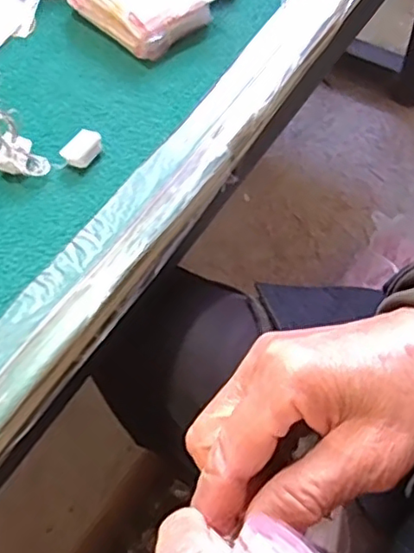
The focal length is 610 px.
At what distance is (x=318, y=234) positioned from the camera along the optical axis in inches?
42.90

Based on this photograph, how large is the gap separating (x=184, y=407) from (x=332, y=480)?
26.8 centimetres

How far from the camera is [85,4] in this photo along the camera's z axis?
1.703 feet

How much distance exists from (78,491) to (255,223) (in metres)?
0.51

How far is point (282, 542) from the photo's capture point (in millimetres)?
212

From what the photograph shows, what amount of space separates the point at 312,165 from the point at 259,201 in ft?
0.44

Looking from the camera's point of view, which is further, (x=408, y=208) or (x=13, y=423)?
(x=408, y=208)

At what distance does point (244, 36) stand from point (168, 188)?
0.590 ft

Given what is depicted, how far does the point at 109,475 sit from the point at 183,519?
2.403 feet

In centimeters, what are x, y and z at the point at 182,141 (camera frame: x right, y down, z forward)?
(-1.9, -10.6, 46.7)

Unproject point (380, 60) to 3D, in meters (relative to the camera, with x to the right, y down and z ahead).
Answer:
(0.365, -0.453, 1.199)

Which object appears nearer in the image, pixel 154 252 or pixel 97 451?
pixel 154 252

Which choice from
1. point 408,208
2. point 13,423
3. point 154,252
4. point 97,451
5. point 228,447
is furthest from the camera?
point 408,208

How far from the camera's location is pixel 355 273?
3.162ft

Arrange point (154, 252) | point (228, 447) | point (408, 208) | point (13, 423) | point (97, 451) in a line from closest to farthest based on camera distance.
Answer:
point (228, 447) → point (13, 423) → point (154, 252) → point (97, 451) → point (408, 208)

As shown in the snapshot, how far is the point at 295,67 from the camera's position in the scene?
49.7 cm

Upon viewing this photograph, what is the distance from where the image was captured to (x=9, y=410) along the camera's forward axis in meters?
0.38

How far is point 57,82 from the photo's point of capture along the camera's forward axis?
1.642ft

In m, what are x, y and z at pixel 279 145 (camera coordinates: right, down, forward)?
(0.150, -0.269, 1.211)

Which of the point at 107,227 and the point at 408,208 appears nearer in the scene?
the point at 107,227

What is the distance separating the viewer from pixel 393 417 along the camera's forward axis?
0.23 metres

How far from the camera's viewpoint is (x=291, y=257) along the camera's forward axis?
1.06 meters

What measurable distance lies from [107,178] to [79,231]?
0.161 feet
